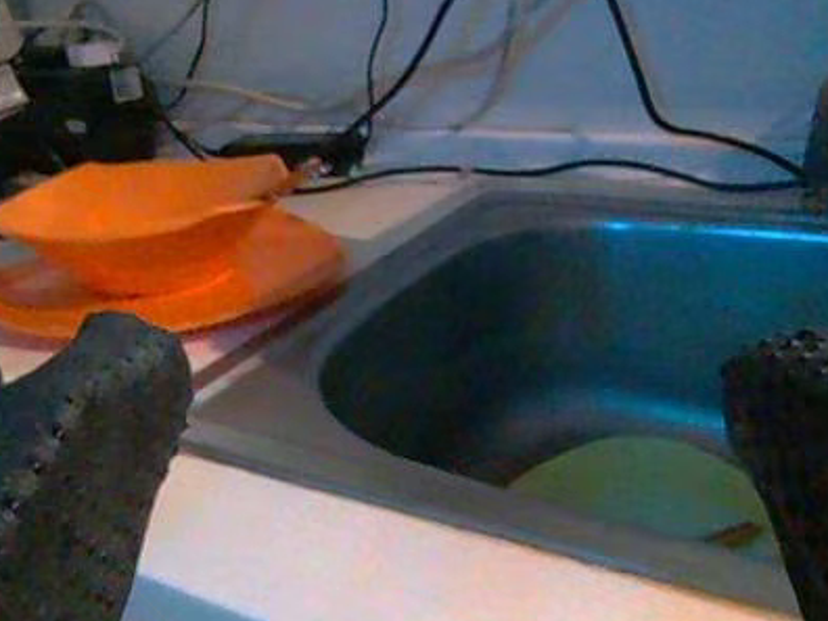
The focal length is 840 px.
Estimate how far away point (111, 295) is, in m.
0.527
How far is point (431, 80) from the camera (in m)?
0.749
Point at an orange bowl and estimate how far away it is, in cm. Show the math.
Position in the image: (132, 251)
Edge pixels: (1, 234), (254, 223)
Apparent span = √((254 - 1)² + (234 - 223)²) = 253 px
True span ≈ 14.5 cm
Distance from the camera = focal length × true span / apparent span = 840 × 14.5 / 253 = 48.1 cm
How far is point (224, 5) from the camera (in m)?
0.834
